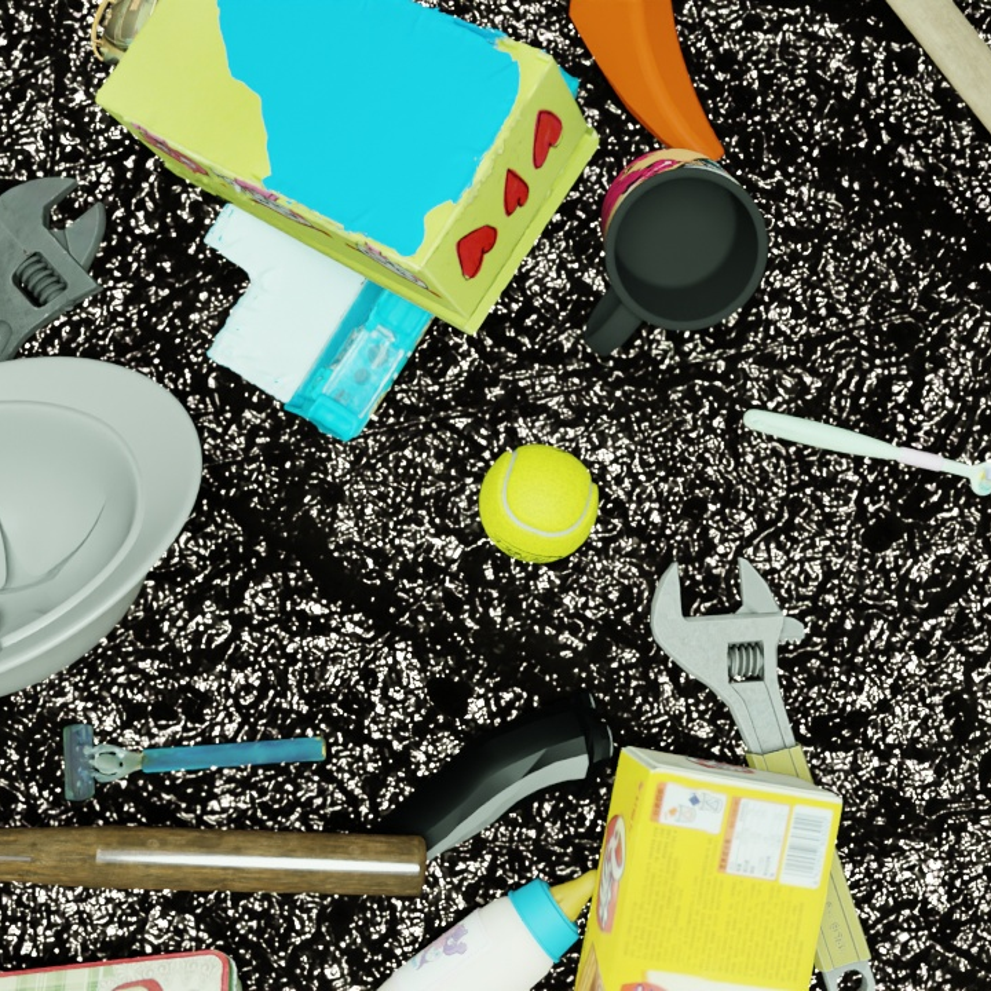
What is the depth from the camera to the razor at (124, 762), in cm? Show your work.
Edge pixels: (64, 759), (322, 759)
Real span parallel to the image plane: about 14.3 cm
Span in the image = 322 - 64 = 258 px
Focal length: about 1260 px
Distance from the camera = focal length * real span / span in the image = 1260 * 14.3 / 258 = 69.8 cm
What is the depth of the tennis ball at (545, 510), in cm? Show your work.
Edge pixels: (478, 503), (598, 503)
Real span parallel to the image plane: about 6.6 cm
Span in the image = 598 - 478 = 120 px
Distance from the camera = focal length * real span / span in the image = 1260 * 6.6 / 120 = 69.3 cm
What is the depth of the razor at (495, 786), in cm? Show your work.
Edge pixels: (379, 830), (600, 715)
Real span parallel to the image plane: about 13.7 cm
Span in the image = sqrt((600 - 379)^2 + (830 - 715)^2) = 249 px
Distance from the camera = focal length * real span / span in the image = 1260 * 13.7 / 249 = 69.3 cm
